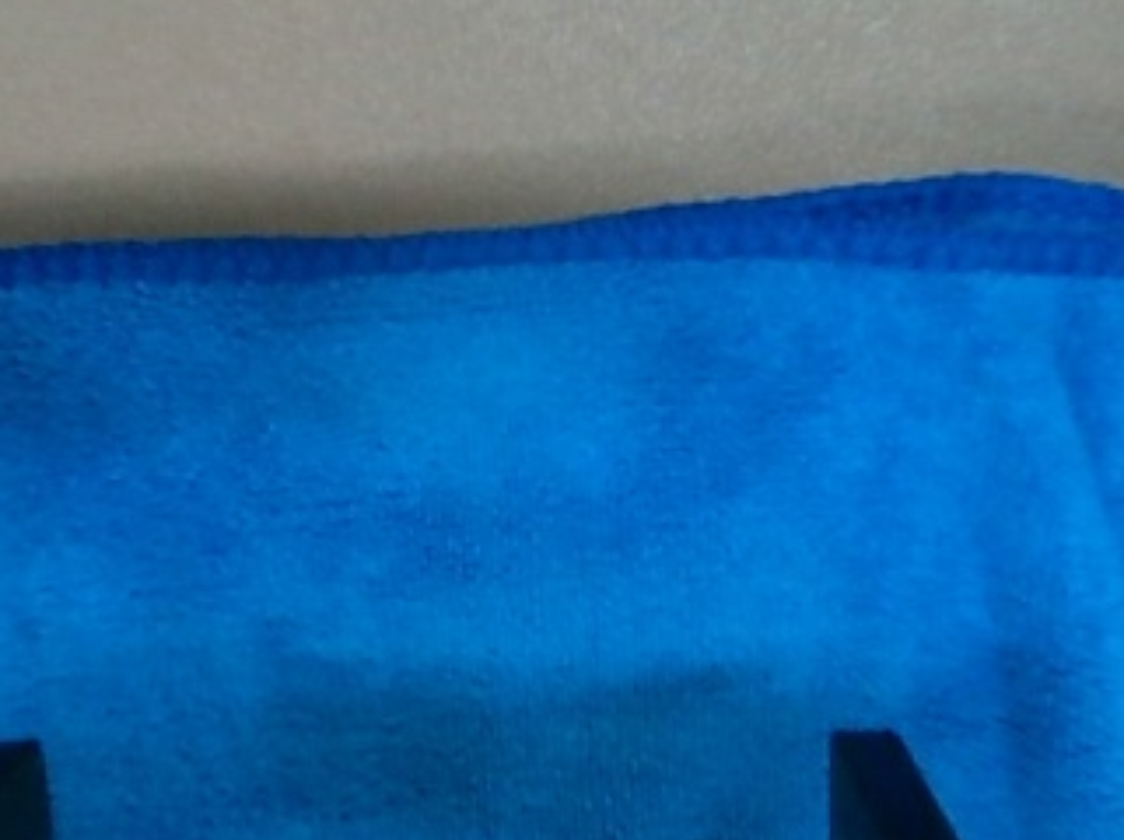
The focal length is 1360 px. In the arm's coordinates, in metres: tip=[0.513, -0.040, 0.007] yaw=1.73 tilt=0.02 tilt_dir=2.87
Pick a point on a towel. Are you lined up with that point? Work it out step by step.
Towel: at (456, 516)
Where the gripper would land: (443, 741)
Offset right in the image ≈ 0.002 m
Offset up in the image ≈ 0.029 m
Image right, in the arm's axes = (cos(yaw), sin(yaw)) = (cos(1.73), sin(1.73)) = (-0.159, 0.987)
Image up, in the arm's axes = (-sin(yaw), cos(yaw)) = (-0.987, -0.159)
Move = offset right × image right + offset up × image up = 0.002 × (-0.159, 0.987) + 0.029 × (-0.987, -0.159) = (-0.029, -0.003) m
Goal = tip + move = (0.513, -0.040) + (-0.029, -0.003) = (0.484, -0.043) m
Distance to move = √((-0.029)² + (-0.003)²) = 0.029 m
Lined up (within 0.02 m)? 0.029 ≥ 0.02, so no
